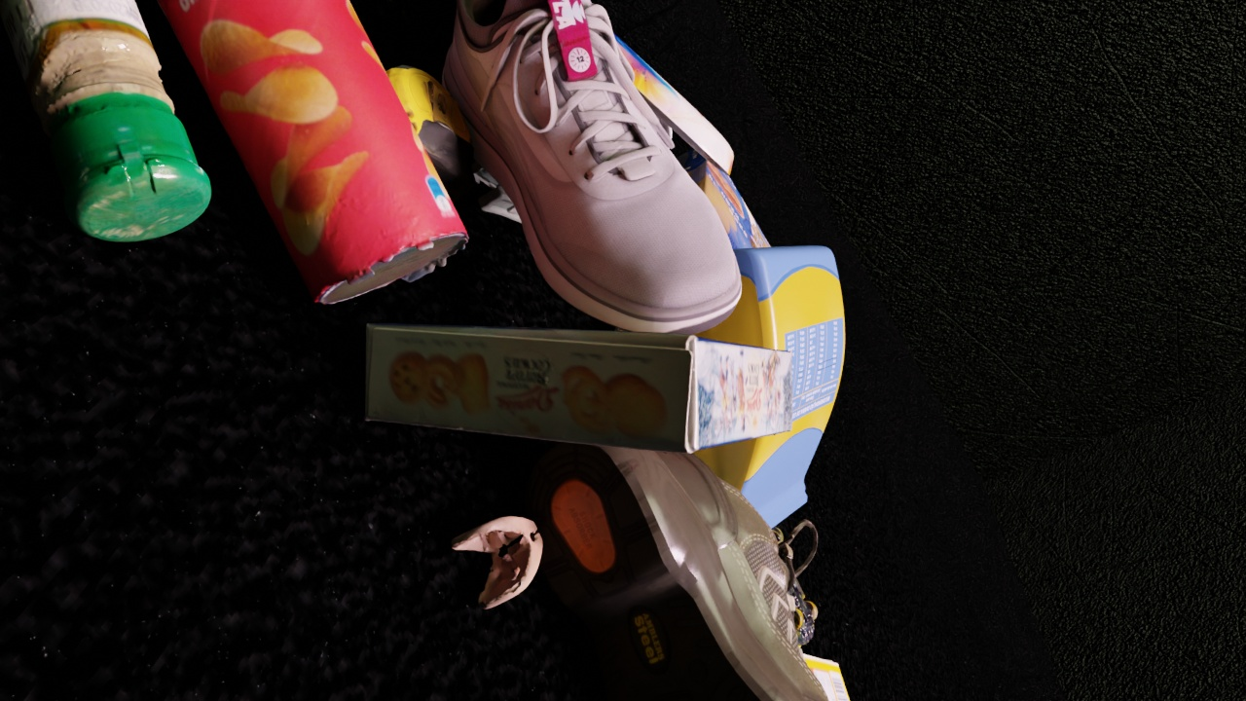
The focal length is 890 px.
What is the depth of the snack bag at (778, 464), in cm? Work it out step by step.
Opposite edges: (776, 246), (771, 527)
Physical size ~ 20.5 cm
Apparent size = sqrt((776 - 771)**2 + (527 - 246)**2) = 281 px
Depth = focal length * physical size / apparent size = 890 * 20.5 / 281 = 64.9 cm
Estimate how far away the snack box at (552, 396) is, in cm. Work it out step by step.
Opposite edges: (366, 369), (791, 401)
Physical size ~ 18.8 cm
Apparent size = sqrt((791 - 366)**2 + (401 - 369)**2) = 426 px
Depth = focal length * physical size / apparent size = 890 * 18.8 / 426 = 39.3 cm
